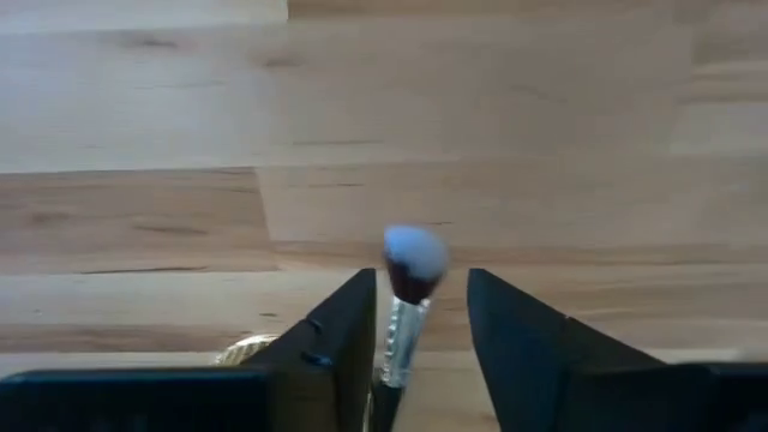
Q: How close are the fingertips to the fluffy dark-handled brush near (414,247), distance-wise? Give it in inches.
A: 1.4
